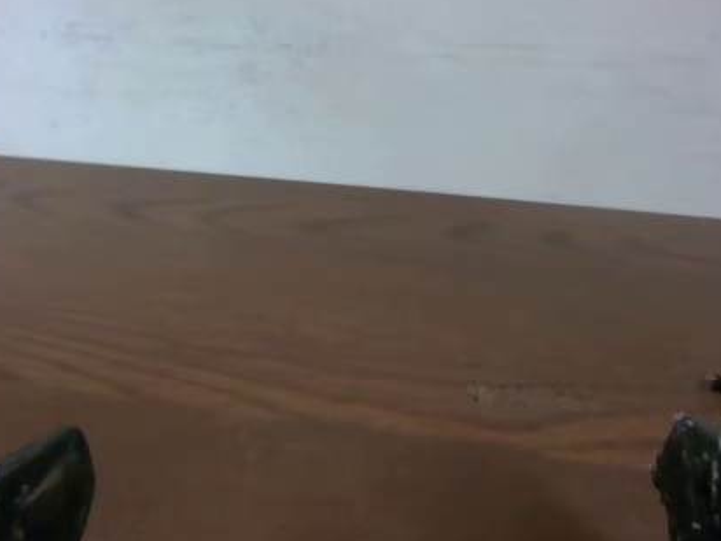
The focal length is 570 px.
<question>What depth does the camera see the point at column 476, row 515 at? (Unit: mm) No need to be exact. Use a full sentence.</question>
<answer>The camera sees the point at column 476, row 515 at a depth of 276 mm.</answer>
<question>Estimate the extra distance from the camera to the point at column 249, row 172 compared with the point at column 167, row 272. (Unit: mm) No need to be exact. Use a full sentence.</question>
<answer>Along the viewing axis, the point at column 249, row 172 lies beyond the point at column 167, row 272 by 171 mm.</answer>
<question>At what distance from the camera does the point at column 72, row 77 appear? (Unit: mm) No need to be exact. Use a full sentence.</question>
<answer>In camera coordinates, the point at column 72, row 77 has a depth of 612 mm.</answer>
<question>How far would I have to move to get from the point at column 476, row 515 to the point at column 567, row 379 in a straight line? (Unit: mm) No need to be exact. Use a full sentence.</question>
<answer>The actual distance between the point at column 476, row 515 and the point at column 567, row 379 is close to 124 mm.</answer>
